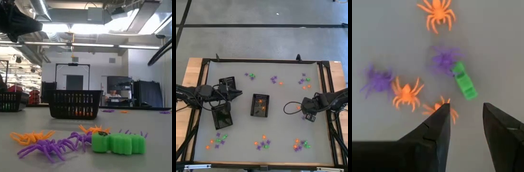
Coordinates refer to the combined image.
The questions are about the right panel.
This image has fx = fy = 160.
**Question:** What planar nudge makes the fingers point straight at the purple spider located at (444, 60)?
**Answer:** 1.7 centimetres left, 2.7 centimetres up

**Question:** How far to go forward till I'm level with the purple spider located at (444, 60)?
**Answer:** 4.4 centimetres

